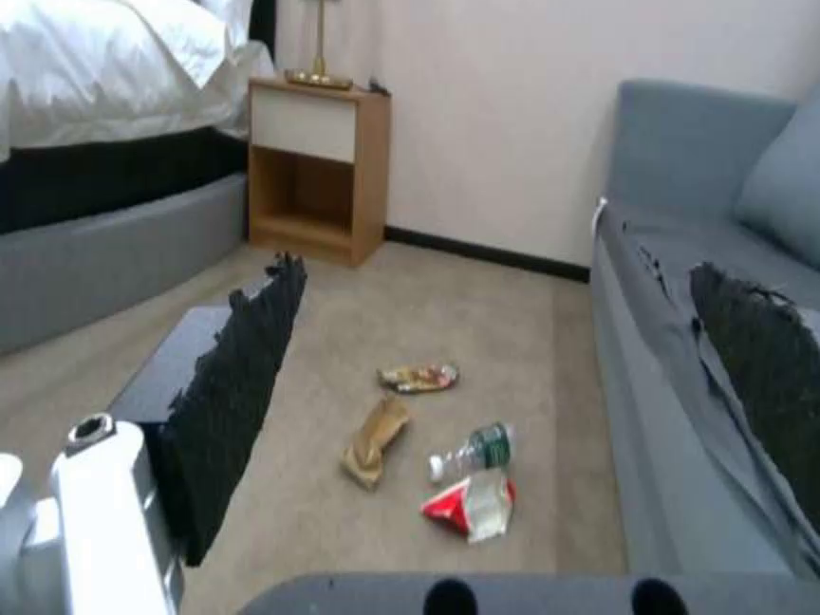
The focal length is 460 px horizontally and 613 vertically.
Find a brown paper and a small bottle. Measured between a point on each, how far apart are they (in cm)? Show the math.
Brown paper: at (362, 459), depth ≈ 80.3 cm
Small bottle: at (489, 447), depth ≈ 83.8 cm
Offset in the image plane ≈ 22.3 cm
Depth offset = 83.8 - 80.3 = 3.5 cm
Distance = sqrt(offset in the image plane^2 + depth offset^2) = sqrt(22.3^2 + 3.5^2) = 22.6 cm
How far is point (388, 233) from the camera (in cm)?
189.0
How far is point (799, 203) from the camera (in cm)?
107.8
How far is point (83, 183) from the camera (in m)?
1.050
